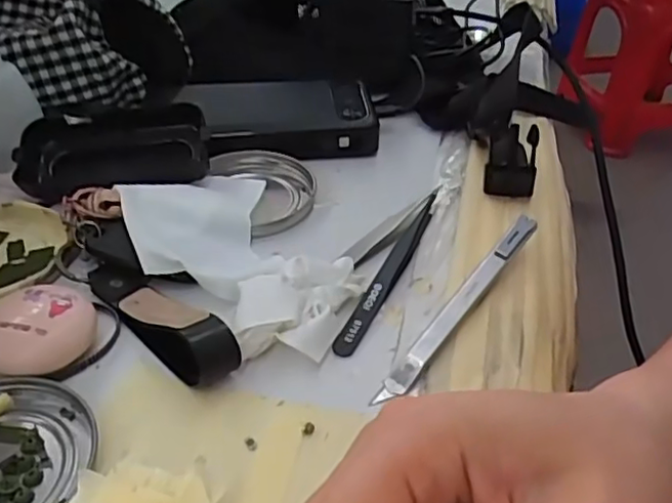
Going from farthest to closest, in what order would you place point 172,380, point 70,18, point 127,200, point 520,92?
point 520,92
point 70,18
point 127,200
point 172,380

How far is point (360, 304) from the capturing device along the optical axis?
12.98 inches

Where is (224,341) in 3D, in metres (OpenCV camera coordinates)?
(-0.048, 0.039, 0.289)

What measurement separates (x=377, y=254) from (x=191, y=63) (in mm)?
233

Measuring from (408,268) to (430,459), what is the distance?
20.5cm

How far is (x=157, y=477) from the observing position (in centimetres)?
22.3

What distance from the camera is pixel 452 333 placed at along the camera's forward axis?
312 mm

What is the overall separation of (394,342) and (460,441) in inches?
6.23

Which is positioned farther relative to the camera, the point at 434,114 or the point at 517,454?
the point at 434,114

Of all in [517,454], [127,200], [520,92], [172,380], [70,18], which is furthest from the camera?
[520,92]

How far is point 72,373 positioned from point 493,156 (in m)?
0.26

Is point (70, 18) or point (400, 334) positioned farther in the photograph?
point (70, 18)

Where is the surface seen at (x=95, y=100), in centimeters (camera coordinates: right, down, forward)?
(-15.8, -9.9, 44.1)

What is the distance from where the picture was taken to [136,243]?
338 millimetres

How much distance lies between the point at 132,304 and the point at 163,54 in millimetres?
230

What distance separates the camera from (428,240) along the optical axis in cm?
37.6

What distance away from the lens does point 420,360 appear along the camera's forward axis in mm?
302

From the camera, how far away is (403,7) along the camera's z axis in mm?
528

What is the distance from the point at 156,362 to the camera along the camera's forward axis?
303 mm

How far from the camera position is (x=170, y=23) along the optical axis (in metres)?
0.48

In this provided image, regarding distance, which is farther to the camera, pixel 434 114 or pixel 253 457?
pixel 434 114

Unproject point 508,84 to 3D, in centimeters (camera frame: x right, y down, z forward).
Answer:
(12.5, -12.1, 47.6)

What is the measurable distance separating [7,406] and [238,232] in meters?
0.14
